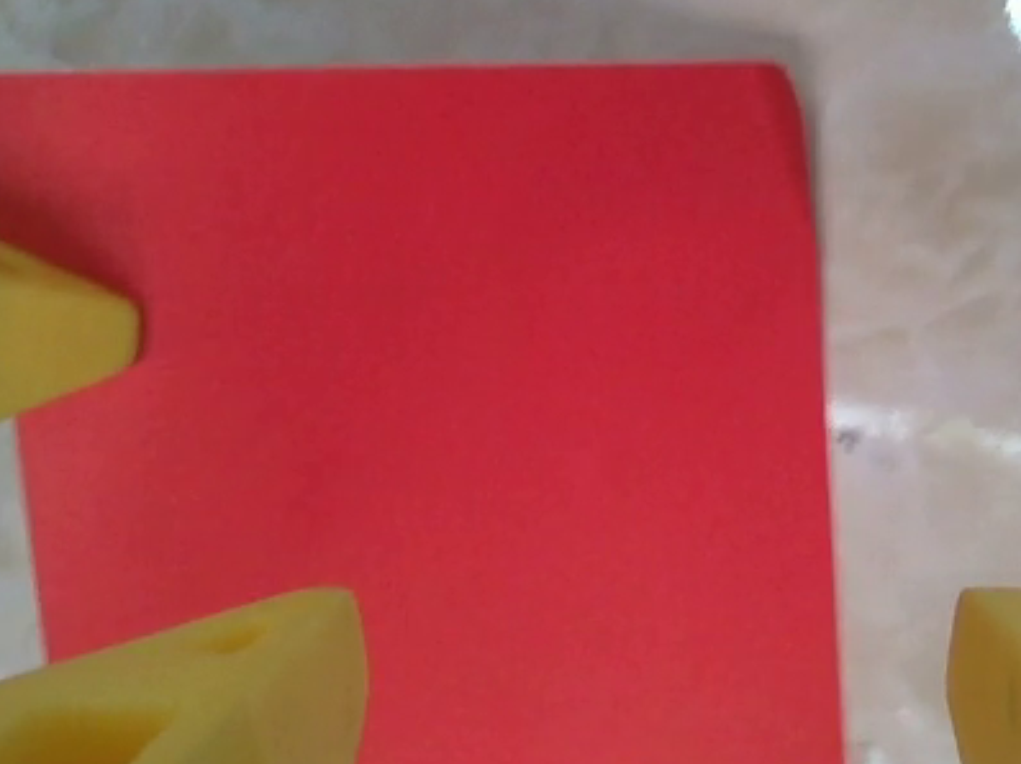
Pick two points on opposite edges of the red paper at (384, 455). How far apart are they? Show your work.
True size ≈ 18.5 cm
Opposite edges: (24, 461), (825, 448)
Apparent size = √((825 - 24)² + (461 - 448)²) = 801 px
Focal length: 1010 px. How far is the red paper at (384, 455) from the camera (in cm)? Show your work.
Distance from the camera = focal length · true size / apparent size = 1010 · 18.5 / 801 = 23.3 cm
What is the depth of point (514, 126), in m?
0.24
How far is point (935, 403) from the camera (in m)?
0.24
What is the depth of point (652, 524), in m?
0.25
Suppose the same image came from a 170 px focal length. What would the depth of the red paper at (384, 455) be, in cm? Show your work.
Distance from the camera = focal length · true size / apparent size = 170 · 18.5 / 801 = 3.9 cm
